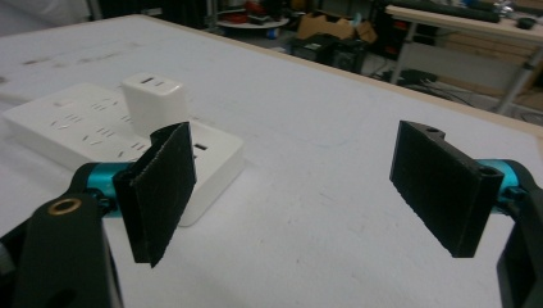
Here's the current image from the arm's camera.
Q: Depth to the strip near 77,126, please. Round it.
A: About 25 centimetres.
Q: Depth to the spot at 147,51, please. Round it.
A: About 48 centimetres.
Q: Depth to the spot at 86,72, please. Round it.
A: About 40 centimetres.
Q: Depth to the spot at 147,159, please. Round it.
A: About 8 centimetres.
